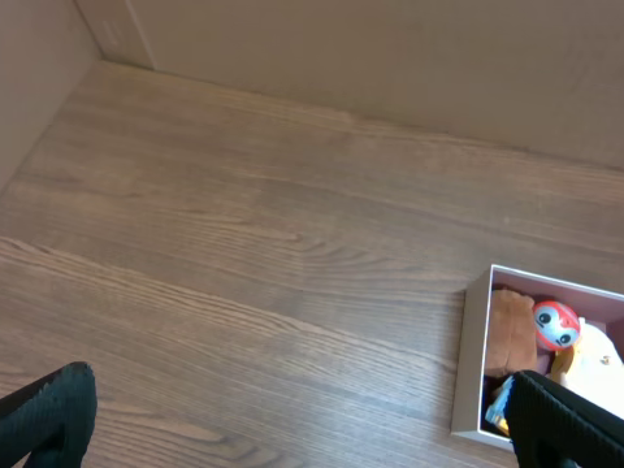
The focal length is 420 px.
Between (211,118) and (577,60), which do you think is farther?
(211,118)

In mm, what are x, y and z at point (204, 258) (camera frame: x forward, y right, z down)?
(608, -155, 35)

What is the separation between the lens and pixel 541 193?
0.67 metres

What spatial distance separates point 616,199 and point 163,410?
733 mm

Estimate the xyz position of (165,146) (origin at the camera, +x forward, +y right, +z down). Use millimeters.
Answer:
(696, -243, -145)

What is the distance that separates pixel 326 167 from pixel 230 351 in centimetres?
32.1

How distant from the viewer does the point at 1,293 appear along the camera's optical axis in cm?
57.7

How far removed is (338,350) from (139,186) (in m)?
0.40

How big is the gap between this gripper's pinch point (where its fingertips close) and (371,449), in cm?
46.9

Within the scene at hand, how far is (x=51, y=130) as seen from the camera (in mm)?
706

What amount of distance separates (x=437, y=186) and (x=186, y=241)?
0.40m

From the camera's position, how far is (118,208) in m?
0.64

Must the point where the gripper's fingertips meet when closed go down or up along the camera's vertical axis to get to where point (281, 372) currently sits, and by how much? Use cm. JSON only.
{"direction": "down", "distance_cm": 14.3}

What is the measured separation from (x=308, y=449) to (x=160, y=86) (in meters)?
0.64

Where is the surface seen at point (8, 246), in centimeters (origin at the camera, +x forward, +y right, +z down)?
(60.8, -44.7, 1.8)

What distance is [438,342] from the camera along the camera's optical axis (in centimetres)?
56.0

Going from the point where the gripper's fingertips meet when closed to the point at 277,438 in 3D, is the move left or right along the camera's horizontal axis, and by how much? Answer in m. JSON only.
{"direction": "left", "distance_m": 0.039}

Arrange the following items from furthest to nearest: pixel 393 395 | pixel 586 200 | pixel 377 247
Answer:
pixel 586 200
pixel 377 247
pixel 393 395

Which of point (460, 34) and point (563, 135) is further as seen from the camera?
point (563, 135)

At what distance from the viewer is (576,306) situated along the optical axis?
54.2 centimetres

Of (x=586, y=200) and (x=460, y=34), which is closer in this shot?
(x=460, y=34)

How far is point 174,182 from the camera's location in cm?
66.4

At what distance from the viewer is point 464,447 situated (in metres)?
0.50

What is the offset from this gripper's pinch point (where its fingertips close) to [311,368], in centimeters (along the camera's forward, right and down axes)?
(44.6, 0.1, 13.9)

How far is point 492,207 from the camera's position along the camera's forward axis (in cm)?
65.5

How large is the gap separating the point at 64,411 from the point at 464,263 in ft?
1.95

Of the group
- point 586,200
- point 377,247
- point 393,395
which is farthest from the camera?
point 586,200
